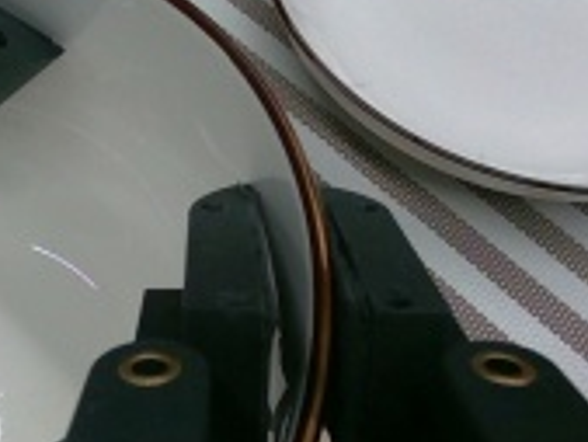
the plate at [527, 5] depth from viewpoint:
30 cm.
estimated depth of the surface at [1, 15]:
10 cm.
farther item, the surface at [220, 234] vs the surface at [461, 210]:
The surface at [461, 210].
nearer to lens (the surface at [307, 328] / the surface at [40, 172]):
The surface at [307, 328].
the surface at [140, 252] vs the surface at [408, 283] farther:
The surface at [140, 252].
